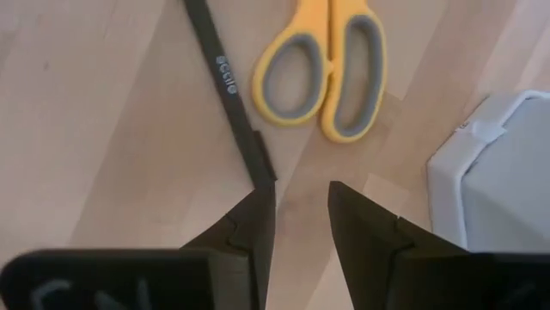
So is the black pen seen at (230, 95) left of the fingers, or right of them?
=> left
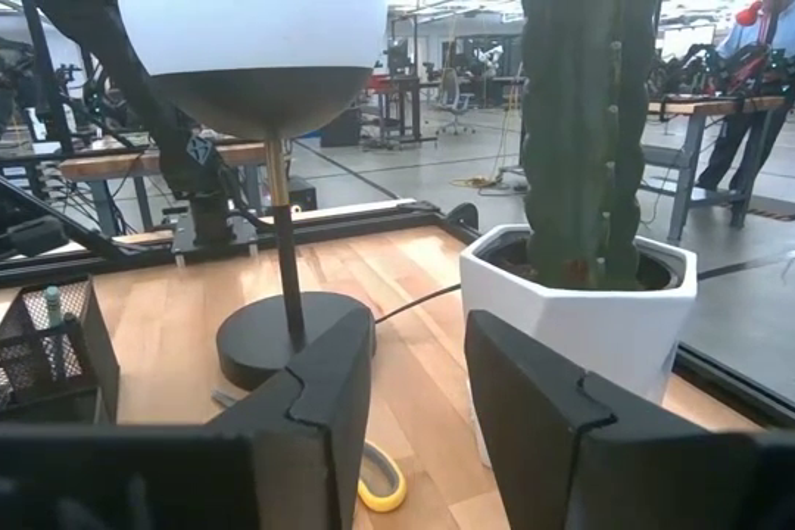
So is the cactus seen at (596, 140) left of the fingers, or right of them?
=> right
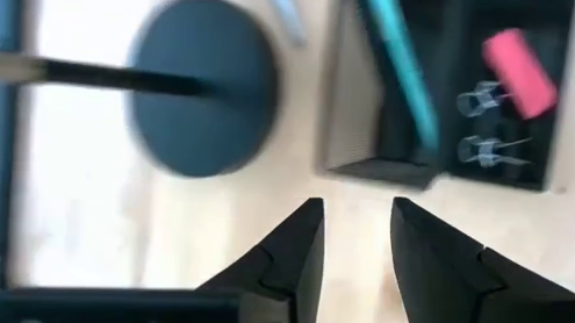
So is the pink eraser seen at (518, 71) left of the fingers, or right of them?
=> right
